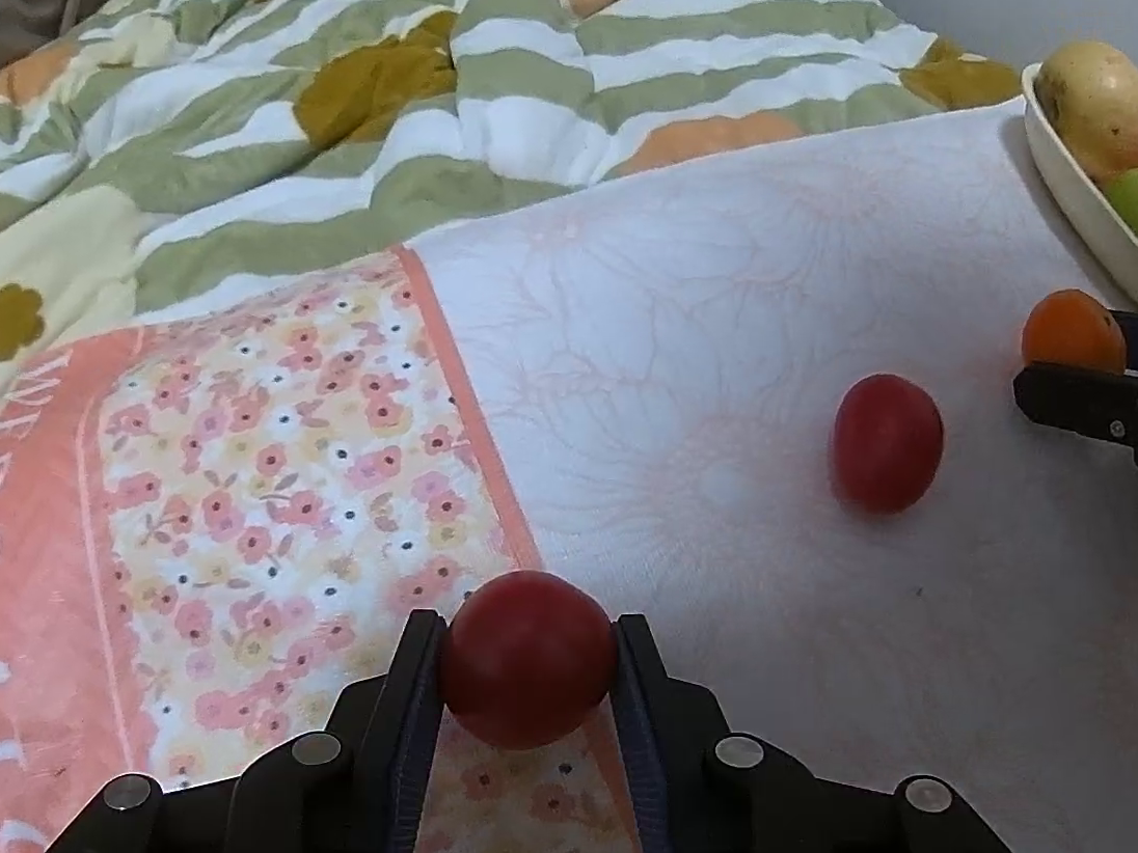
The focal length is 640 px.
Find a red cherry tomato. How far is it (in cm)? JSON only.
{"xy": [531, 647], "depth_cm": 10.2}
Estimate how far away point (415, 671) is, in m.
0.095
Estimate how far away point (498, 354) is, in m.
0.169
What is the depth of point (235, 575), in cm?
14.5
